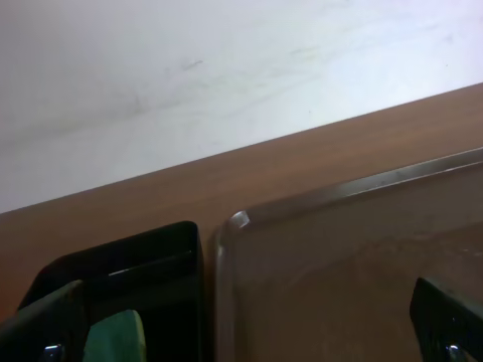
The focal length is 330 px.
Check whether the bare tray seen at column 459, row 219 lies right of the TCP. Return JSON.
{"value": true}

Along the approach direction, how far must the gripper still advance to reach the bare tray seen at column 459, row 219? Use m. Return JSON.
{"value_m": 0.210}

